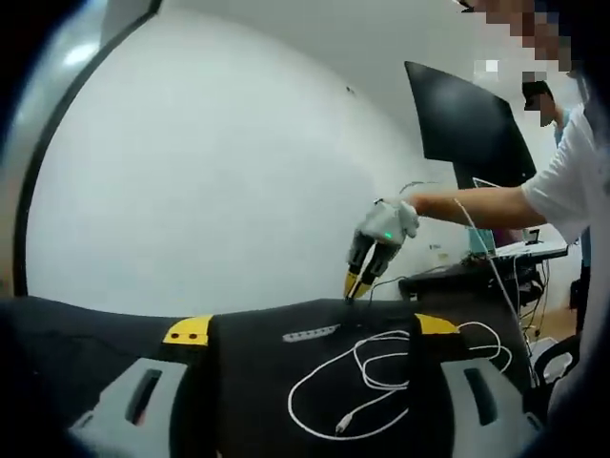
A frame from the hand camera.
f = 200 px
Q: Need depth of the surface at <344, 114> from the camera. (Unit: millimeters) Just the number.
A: 1231
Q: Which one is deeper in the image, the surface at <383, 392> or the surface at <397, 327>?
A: surface at <397, 327>
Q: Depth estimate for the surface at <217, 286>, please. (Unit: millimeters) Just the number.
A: 552
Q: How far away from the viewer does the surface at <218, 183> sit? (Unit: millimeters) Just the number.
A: 617
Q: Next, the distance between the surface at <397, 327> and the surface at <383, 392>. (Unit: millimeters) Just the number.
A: 219
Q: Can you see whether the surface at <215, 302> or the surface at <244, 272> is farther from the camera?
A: surface at <244, 272>
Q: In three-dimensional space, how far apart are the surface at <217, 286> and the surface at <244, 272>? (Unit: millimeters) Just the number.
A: 103
